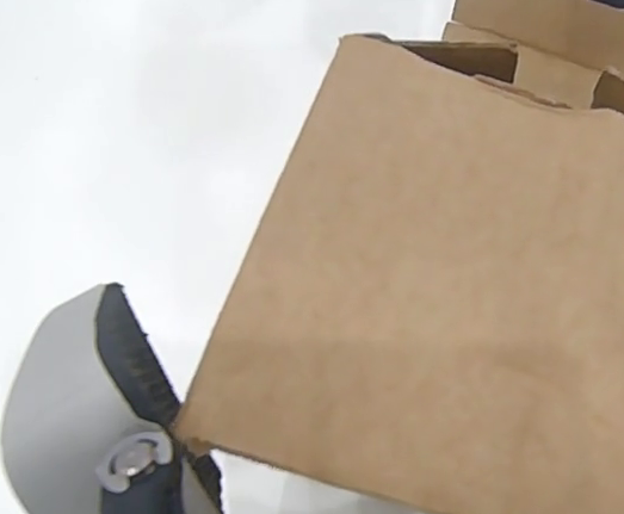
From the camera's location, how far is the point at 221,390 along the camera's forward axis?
0.295 feet

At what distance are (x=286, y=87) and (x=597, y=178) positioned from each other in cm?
14.0

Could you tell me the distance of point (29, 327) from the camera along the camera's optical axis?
0.192 metres

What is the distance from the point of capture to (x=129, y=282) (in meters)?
0.193

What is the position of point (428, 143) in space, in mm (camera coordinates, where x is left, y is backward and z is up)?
(-21, -103, 20)

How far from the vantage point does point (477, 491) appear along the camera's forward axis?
77mm

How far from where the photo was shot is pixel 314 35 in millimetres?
222

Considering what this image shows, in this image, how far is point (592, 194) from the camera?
0.094 meters

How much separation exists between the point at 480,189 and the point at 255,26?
0.511ft

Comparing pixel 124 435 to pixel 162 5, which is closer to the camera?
pixel 124 435

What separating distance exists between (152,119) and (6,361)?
8.9 cm

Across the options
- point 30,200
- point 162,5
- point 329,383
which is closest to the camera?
point 329,383

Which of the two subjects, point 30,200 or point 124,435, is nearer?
point 124,435

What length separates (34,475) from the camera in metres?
0.088

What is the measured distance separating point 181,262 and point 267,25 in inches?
3.80

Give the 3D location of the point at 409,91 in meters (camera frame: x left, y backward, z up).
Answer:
(-0.018, -0.108, 0.031)

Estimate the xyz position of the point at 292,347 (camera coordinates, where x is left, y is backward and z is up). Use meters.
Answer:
(0.003, -0.090, -0.014)

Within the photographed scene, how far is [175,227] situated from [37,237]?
1.69 inches

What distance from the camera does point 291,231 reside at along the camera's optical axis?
0.099 metres

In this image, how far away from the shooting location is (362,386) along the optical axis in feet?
0.282

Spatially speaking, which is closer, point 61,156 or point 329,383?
point 329,383

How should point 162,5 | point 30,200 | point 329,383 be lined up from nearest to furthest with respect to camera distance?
point 329,383, point 30,200, point 162,5

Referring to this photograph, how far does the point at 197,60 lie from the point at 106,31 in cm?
3.7
